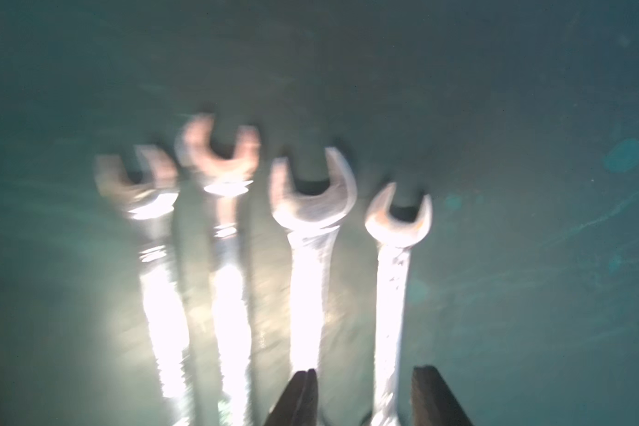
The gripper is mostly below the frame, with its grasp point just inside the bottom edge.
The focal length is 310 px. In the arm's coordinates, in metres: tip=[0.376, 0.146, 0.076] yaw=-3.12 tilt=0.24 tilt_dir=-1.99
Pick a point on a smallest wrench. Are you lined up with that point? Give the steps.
Smallest wrench: at (391, 317)
Spot straight below the gripper: (352, 302)
Offset right in the image: about 0.020 m
Offset up in the image: about -0.009 m
Image right, in the arm's axes = (cos(yaw), sin(yaw)) = (cos(-3.12), sin(-3.12)) = (-1.000, -0.022)
Image up, in the arm's axes = (-sin(yaw), cos(yaw)) = (0.022, -1.000)
Move = offset right * image right + offset up * image up = 0.020 * (-1.000, -0.022) + (-0.009) * (0.022, -1.000) = (-0.020, 0.009) m
Target = tip + move = (0.376, 0.146) + (-0.020, 0.009) = (0.356, 0.155) m
Length of the move = sqrt((-0.020)^2 + 0.009^2) = 0.022 m
Lined up (within 0.02 m)? 0.022 >= 0.02, so no
